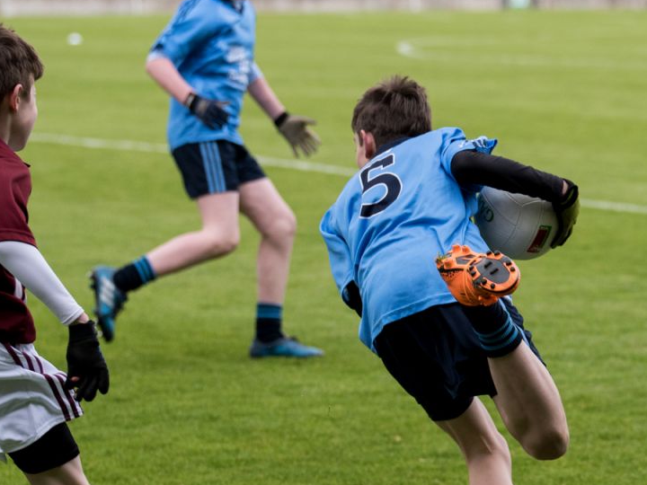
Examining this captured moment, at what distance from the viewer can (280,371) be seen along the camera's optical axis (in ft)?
50.5

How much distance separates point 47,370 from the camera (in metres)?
8.03

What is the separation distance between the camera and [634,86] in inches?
1631

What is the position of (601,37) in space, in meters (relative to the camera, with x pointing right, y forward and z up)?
(5.41, 61.97, 3.99)

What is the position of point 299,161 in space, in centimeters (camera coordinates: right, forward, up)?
(-22, 2979, 76)

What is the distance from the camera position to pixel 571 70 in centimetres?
4651

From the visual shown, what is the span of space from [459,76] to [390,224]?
117ft

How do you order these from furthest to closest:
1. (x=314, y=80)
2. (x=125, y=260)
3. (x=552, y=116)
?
(x=314, y=80)
(x=552, y=116)
(x=125, y=260)

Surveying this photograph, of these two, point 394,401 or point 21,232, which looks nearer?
point 21,232

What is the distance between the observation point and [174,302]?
18.9m

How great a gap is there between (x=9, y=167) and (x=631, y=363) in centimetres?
803

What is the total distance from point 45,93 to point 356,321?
918 inches

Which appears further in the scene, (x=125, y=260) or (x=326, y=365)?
(x=125, y=260)

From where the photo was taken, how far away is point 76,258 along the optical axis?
20.8 meters

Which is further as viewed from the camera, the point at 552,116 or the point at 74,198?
the point at 552,116

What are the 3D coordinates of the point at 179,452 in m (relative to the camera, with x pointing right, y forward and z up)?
(-0.57, 12.55, -0.83)

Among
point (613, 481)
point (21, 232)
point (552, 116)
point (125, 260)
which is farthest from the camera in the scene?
point (552, 116)

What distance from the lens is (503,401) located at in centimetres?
890

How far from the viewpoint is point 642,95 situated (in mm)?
39277

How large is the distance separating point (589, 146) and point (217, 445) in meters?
18.3

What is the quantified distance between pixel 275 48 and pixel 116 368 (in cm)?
3967

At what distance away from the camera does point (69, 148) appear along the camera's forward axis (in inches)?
1228

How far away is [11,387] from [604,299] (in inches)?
423
